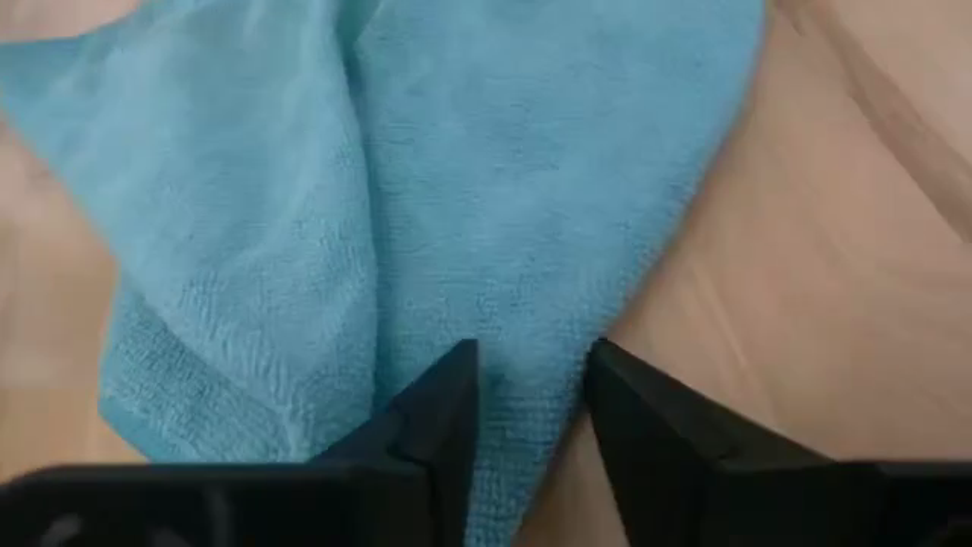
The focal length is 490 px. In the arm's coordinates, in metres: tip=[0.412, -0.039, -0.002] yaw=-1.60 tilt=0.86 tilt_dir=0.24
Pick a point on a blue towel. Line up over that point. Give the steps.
Blue towel: pixel (501, 181)
Going straight down, the gripper lands at: (535, 363)
Error right in the image ≈ -0.005 m
Error up in the image ≈ 0.049 m
Image right, in the arm's axes = (cos(yaw), sin(yaw)) = (cos(-1.60), sin(-1.60)) = (-0.029, -1.000)
Image up, in the arm's axes = (-sin(yaw), cos(yaw)) = (1.000, -0.029)
Move = error right * image right + error up * image up = -0.005 * (-0.029, -1.000) + 0.049 * (1.000, -0.029) = (0.049, 0.004) m
New position = tip + move = (0.412, -0.039) + (0.049, 0.004) = (0.461, -0.035) m
Distance to move = sqrt(0.049^2 + 0.004^2) = 0.049 m
Already lined up (within 0.02 m)? 0.049 >= 0.02, so no
